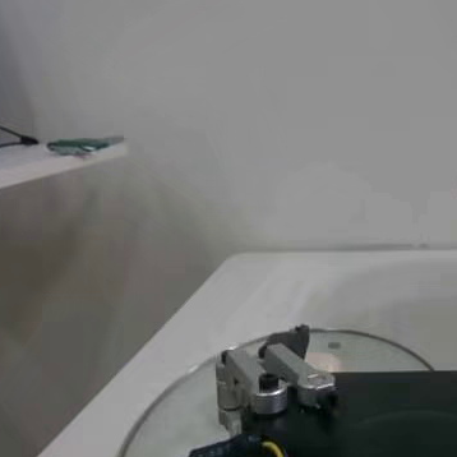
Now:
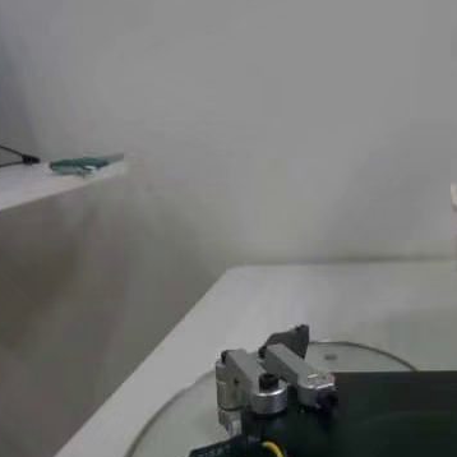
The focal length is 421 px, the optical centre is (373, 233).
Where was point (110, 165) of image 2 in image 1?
[110, 146]
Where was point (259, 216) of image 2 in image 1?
[262, 202]
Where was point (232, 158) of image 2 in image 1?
[235, 142]
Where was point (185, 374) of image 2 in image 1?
[186, 360]
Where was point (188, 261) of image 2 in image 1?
[189, 246]
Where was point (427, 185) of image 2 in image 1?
[433, 173]
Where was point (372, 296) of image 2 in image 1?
[376, 285]
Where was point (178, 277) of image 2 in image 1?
[179, 263]
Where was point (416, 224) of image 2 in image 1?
[422, 212]
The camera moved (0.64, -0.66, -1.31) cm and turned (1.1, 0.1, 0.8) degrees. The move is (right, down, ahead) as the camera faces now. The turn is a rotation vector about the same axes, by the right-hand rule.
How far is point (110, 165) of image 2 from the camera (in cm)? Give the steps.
In image 1: (110, 146)
Lens distortion: small
Corrected for the turn = (110, 146) rotated by (-1.1, -0.1, -0.8) degrees = (109, 158)
Parallax in y = 158 - 165 = -7 px, too small to triangulate
Estimated depth ≈ 58.2 cm
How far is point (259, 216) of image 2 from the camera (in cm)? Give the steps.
In image 1: (262, 202)
Lens distortion: small
Corrected for the turn = (262, 202) rotated by (-1.1, -0.1, -0.8) degrees = (261, 212)
Parallax in y = 212 - 216 = -4 px, too small to triangulate
Estimated depth ≈ 74.3 cm
